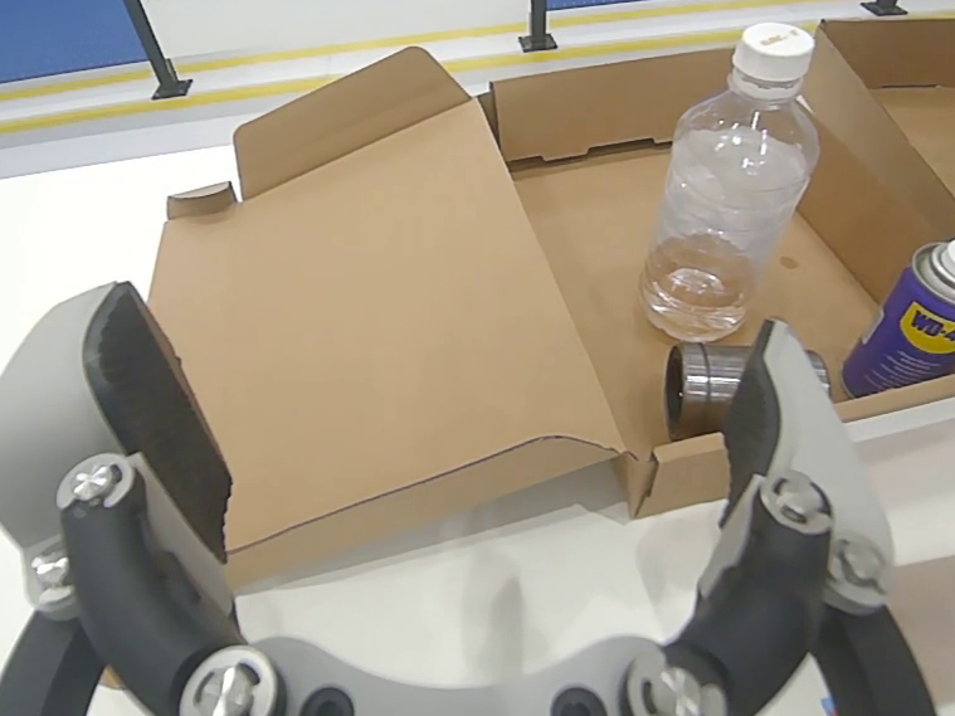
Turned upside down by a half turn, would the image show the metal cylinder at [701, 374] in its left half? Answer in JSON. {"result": "yes"}
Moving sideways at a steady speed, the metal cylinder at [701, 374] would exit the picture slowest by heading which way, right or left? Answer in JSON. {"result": "left"}
